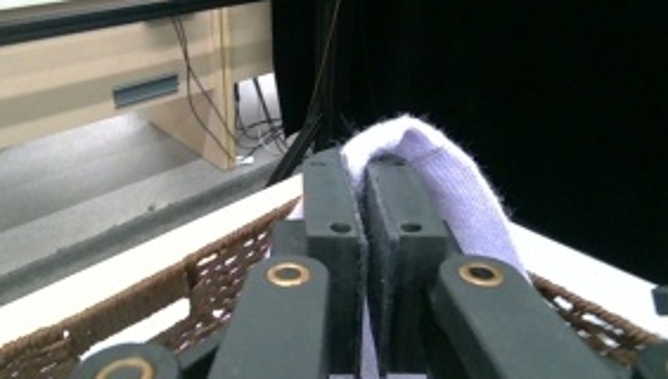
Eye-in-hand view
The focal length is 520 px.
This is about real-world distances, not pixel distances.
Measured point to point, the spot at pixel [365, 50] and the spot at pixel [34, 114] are 1.00 meters apart.
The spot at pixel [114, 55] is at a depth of 1.45 meters.
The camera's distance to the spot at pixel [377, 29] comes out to 1.58 meters.
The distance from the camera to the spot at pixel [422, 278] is 0.08 meters.
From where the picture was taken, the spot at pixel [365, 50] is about 1.62 meters away.
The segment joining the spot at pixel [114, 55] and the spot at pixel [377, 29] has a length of 0.80 meters.
